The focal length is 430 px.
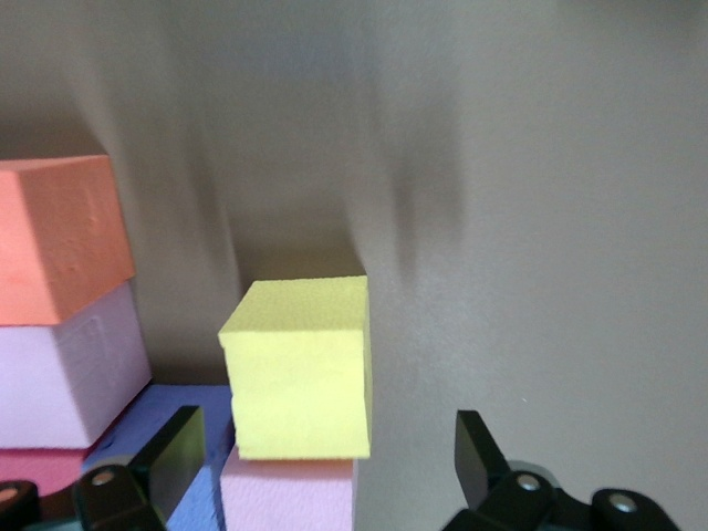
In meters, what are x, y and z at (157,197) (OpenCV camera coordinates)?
(-0.100, -0.036, 0.213)

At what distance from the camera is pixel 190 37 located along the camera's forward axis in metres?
0.189

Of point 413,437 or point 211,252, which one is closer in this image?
point 211,252

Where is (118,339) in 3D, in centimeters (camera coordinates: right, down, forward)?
(-12.2, 3.5, 21.7)

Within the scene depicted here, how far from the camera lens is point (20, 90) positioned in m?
0.199

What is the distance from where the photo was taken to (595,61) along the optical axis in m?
0.186

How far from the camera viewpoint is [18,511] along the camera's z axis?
0.093m

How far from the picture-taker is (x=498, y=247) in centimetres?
21.4

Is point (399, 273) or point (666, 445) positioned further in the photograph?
point (666, 445)

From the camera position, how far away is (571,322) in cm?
22.6

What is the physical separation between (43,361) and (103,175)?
3.45 inches

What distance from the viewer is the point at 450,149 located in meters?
0.200

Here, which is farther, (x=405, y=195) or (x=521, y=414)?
(x=521, y=414)

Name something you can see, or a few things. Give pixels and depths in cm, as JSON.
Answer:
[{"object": "small matte yellow cube", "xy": [299, 368], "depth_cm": 17.0}]

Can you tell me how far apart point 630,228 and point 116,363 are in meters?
0.264

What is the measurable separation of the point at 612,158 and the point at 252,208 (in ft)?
0.567

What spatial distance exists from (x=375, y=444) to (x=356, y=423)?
8.9 centimetres

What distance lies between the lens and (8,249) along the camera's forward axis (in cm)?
16.1
